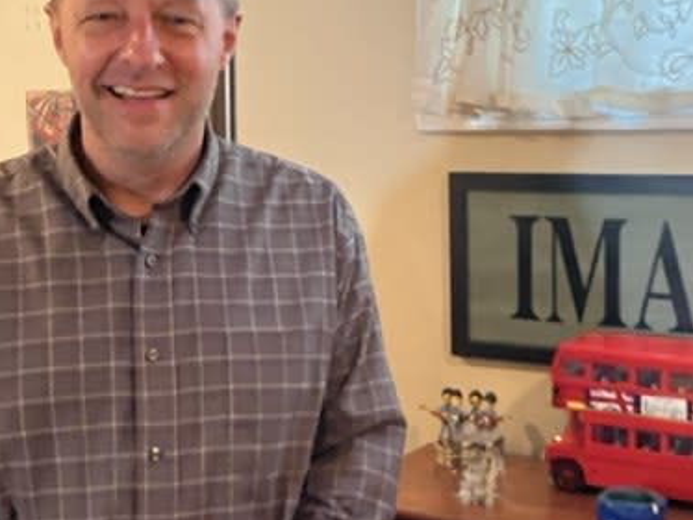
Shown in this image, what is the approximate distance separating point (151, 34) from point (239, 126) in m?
0.91

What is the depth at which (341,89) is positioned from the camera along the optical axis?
7.09 ft

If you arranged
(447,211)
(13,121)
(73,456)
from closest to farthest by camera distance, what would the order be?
(73,456), (447,211), (13,121)

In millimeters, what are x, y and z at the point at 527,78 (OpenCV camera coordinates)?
(266, -267, 1892)

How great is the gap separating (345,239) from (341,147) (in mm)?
664

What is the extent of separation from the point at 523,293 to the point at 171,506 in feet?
2.58

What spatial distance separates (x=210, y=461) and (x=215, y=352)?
0.12 meters

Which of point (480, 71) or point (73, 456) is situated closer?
point (73, 456)

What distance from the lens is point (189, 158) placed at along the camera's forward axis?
1.47 metres

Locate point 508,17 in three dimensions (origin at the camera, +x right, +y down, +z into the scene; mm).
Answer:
(239, -358, 1894)

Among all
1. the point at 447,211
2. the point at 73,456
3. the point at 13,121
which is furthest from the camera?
the point at 13,121

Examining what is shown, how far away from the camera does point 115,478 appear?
54.0 inches

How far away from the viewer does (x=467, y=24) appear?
1929mm

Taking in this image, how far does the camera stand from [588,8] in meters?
1.84

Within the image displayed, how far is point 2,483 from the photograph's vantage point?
54.2 inches

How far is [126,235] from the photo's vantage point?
1.42 metres

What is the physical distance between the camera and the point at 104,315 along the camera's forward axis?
140 centimetres

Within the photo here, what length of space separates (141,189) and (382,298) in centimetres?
78

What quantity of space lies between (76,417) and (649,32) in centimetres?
96

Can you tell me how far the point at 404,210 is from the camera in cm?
212

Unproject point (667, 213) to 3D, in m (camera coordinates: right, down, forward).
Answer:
(0.46, -0.07, 1.85)

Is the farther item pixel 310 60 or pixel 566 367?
pixel 310 60

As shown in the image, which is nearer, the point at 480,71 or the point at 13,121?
the point at 480,71
